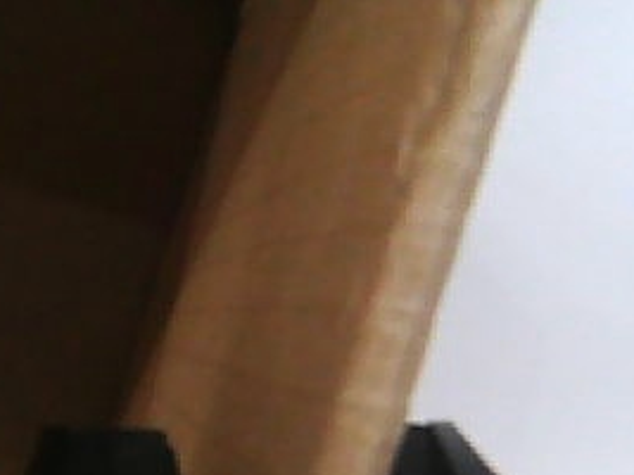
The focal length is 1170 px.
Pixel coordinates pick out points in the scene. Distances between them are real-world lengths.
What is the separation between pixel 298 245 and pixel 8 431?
0.209 m

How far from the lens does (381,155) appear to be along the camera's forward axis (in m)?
0.098

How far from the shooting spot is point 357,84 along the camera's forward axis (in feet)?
0.386

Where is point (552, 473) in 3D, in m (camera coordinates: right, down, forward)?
(0.070, 0.071, 0.364)

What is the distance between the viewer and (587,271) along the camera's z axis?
371 mm

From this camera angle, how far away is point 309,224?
0.117 meters

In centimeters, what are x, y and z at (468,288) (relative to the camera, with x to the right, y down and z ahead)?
(4.6, 1.5, 36.5)

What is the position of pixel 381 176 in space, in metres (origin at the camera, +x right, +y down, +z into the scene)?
(0.005, -0.005, 0.096)

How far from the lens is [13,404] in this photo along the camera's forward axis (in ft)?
1.017

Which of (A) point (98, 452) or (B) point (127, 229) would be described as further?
(B) point (127, 229)

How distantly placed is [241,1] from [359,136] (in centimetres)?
21.8

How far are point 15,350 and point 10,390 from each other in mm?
11

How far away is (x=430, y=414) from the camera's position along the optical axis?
35.9 centimetres

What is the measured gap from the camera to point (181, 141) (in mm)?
335

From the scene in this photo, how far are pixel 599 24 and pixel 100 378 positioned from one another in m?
0.191

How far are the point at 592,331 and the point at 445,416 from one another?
0.053 metres

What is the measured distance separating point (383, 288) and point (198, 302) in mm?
111

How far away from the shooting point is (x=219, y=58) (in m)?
0.327

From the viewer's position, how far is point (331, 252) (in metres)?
0.104
